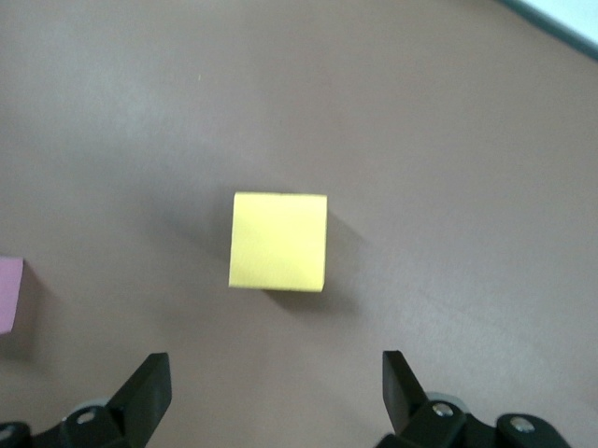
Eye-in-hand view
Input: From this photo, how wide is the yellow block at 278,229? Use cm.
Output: 6.0 centimeters.
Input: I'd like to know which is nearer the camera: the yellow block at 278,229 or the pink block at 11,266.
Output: The yellow block.
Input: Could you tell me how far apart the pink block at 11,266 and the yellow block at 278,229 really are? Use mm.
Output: 235 millimeters.
